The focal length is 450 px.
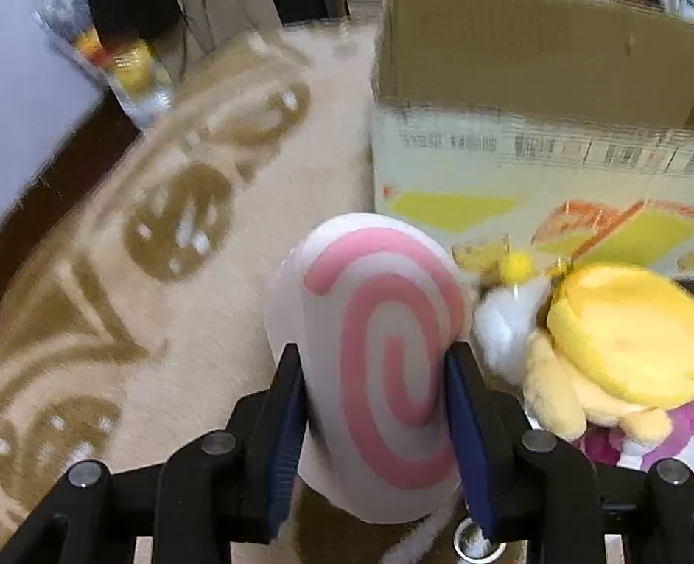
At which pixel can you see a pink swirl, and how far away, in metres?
[377,349], 0.104 metres

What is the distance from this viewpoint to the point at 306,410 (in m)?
0.106

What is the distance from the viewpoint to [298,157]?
0.312m

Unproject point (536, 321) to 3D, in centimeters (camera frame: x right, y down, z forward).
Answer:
(8.1, 1.8, 18.4)

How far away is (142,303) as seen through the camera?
28.1cm

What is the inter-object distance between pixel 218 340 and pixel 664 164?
237mm

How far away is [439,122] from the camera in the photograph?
151 millimetres

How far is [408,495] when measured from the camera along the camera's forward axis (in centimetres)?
10.6

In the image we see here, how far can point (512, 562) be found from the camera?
17.4cm

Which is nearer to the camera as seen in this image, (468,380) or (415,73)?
(468,380)

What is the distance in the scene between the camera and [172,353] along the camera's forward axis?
244 millimetres

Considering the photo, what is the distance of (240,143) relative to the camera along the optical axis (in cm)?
32.9

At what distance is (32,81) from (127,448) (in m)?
0.998

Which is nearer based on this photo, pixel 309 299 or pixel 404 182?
pixel 309 299

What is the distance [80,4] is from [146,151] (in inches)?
26.57

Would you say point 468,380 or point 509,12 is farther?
point 509,12

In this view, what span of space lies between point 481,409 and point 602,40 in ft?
0.897

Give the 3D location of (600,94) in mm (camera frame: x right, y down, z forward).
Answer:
(181, -131, 267)
